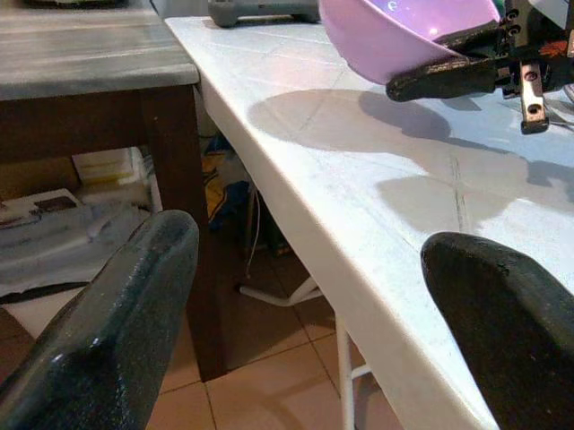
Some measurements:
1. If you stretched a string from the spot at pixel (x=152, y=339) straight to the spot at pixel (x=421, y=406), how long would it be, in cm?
around 11.1 centimetres
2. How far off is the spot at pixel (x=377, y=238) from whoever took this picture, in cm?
around 17.9 centimetres
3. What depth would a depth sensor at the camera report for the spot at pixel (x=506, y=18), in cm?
around 21.7 centimetres
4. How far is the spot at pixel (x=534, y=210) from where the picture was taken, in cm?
around 20.3 centimetres
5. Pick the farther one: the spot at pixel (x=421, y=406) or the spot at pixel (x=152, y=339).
the spot at pixel (x=421, y=406)
